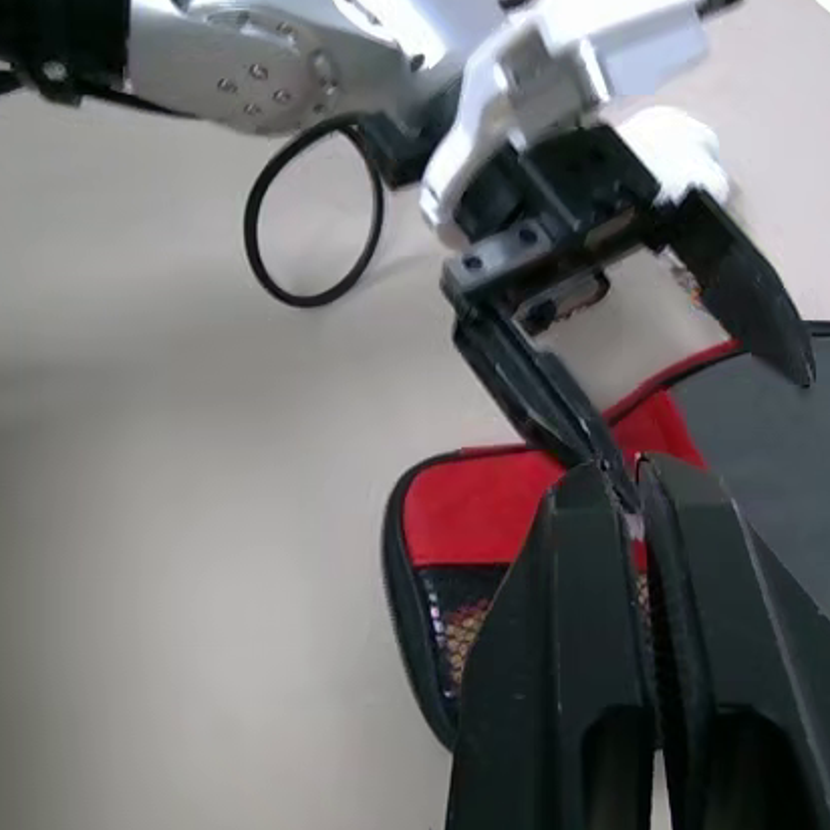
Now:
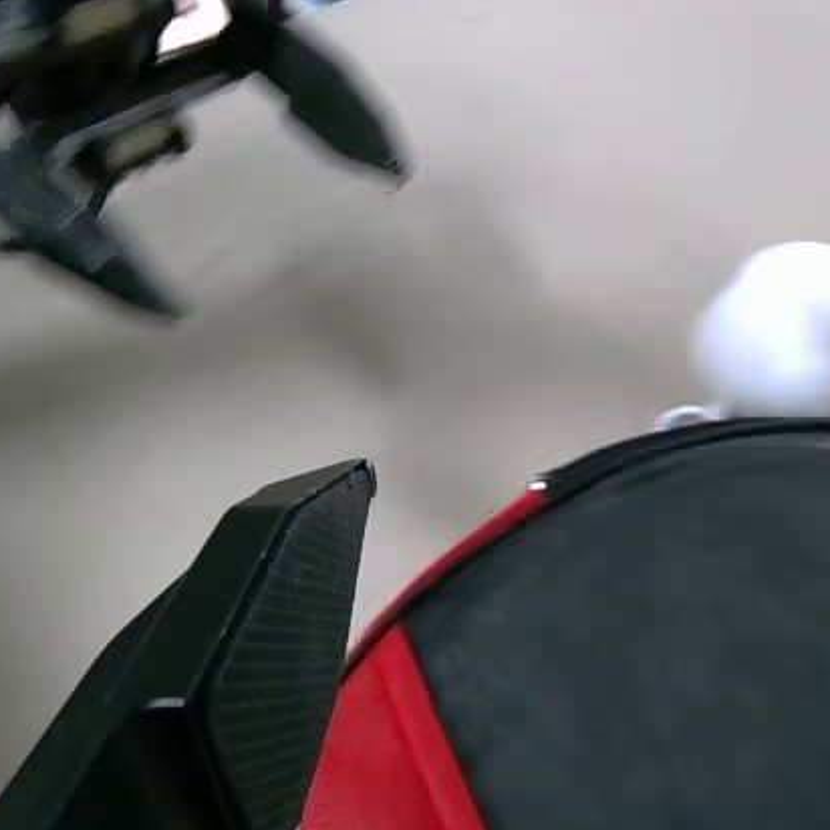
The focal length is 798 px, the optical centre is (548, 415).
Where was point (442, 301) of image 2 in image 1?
hidden
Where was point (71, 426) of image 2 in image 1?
out of view
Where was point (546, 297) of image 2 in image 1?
hidden
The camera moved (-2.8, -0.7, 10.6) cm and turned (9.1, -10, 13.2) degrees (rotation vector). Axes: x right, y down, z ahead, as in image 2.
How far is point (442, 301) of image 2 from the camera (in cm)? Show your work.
Match in image 1: hidden, so can't triangulate
Depth by eye ~ 32.4 cm
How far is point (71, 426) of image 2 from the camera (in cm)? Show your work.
Match in image 1: out of view, so can't triangulate
Depth by eye ~ 30.2 cm
